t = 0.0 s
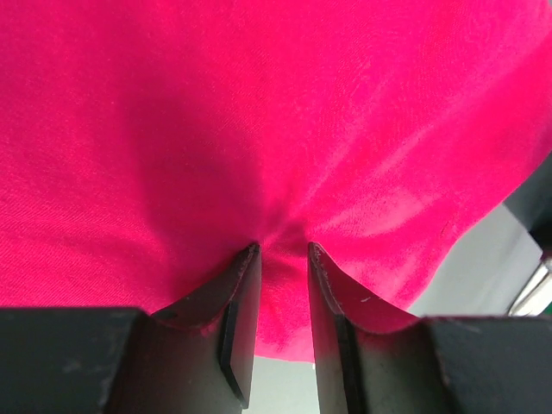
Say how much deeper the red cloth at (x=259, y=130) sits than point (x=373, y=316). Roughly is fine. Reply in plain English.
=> Along the viewing axis, the red cloth at (x=259, y=130) lies beyond point (x=373, y=316) by 42 millimeters.
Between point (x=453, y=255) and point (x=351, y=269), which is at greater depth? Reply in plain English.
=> Out of point (x=453, y=255) and point (x=351, y=269), the one further from the camera is point (x=453, y=255).
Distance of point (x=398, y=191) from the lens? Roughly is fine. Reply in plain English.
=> The camera sees point (x=398, y=191) at a depth of 158 millimeters.
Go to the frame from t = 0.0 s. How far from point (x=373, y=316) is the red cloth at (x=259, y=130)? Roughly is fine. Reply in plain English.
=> The direct distance between the red cloth at (x=259, y=130) and point (x=373, y=316) works out to 71 millimeters.
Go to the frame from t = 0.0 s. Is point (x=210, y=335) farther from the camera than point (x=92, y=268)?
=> no
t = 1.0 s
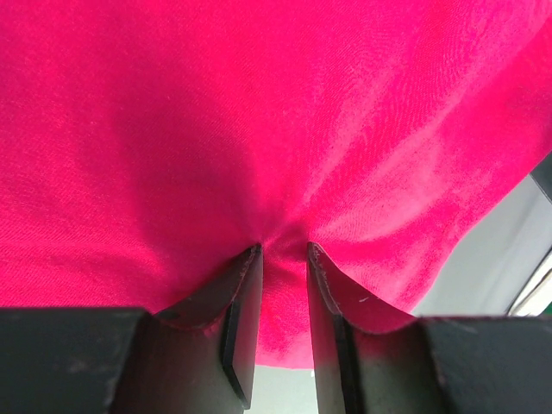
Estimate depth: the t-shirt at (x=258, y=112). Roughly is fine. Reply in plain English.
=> The range from the camera to the t-shirt at (x=258, y=112) is 110 millimeters.
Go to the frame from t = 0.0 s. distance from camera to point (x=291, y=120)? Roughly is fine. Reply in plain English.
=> The scene depth at point (x=291, y=120) is 119 millimeters.
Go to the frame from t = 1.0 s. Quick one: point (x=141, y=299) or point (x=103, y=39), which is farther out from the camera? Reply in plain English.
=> Comparing how far point (x=103, y=39) and point (x=141, y=299) are from the camera, the farther is point (x=141, y=299).
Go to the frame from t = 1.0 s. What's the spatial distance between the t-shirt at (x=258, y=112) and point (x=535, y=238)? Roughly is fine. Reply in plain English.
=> Point (x=535, y=238) lies at a distance from the t-shirt at (x=258, y=112) of about 344 millimeters.
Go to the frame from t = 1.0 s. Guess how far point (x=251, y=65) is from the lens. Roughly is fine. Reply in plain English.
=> Point (x=251, y=65) is at a depth of 103 millimeters.
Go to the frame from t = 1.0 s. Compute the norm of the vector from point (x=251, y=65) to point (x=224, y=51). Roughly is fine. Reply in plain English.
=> As the crow flies, point (x=251, y=65) to point (x=224, y=51) is 9 millimeters.
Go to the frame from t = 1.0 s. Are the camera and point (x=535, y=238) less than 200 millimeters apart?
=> no
